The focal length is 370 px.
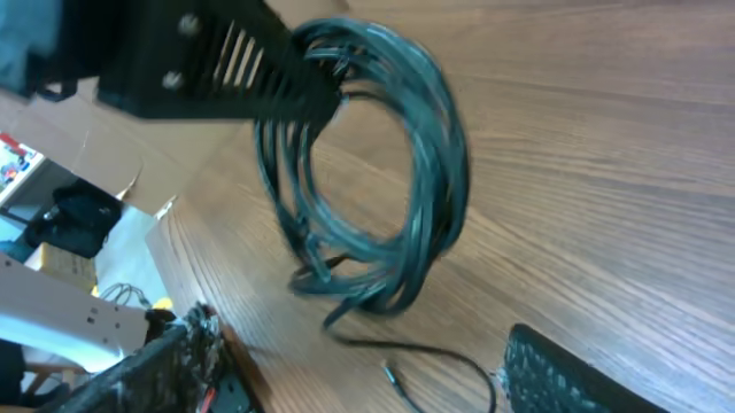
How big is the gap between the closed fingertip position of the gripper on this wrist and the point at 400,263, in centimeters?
5.0

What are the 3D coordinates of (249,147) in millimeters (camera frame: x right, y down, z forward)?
(-273, -138, 893)

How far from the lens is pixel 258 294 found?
0.600m

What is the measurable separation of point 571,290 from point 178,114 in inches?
14.72

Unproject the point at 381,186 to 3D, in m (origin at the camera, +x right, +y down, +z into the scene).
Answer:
(0.028, -0.029, 0.583)

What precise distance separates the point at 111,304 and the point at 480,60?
0.627m

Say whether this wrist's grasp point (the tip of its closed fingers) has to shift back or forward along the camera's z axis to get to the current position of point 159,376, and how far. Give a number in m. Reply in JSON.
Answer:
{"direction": "back", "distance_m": 0.026}

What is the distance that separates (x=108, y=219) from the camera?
3.095m

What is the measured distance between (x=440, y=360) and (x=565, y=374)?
0.357 m

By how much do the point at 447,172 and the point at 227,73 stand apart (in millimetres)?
93

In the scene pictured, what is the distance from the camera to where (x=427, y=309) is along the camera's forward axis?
1.428 feet

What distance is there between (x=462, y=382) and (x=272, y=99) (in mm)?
342

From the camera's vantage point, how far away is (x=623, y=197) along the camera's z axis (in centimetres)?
38.6

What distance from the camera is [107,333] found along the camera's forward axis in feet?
1.279

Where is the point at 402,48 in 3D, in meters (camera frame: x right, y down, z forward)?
(0.014, -0.057, 0.136)

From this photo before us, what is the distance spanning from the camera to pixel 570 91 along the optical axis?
49.2 cm

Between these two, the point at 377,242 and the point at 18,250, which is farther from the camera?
the point at 18,250

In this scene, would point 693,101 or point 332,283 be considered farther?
point 693,101

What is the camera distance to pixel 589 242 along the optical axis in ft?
1.245

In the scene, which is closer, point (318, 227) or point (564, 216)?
point (318, 227)

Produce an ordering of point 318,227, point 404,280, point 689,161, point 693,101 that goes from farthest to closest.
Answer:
point 693,101, point 689,161, point 318,227, point 404,280

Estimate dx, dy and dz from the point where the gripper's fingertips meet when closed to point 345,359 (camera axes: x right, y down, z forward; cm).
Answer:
(-2.3, 15.5, 36.2)

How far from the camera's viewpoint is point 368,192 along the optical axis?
593 mm

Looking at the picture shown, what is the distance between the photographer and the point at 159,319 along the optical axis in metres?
0.447

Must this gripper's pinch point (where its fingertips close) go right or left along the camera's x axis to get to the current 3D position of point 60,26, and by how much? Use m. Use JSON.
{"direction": "left", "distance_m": 0.091}

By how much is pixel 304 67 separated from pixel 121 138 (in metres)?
0.856

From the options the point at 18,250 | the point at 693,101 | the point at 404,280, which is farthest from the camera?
the point at 18,250
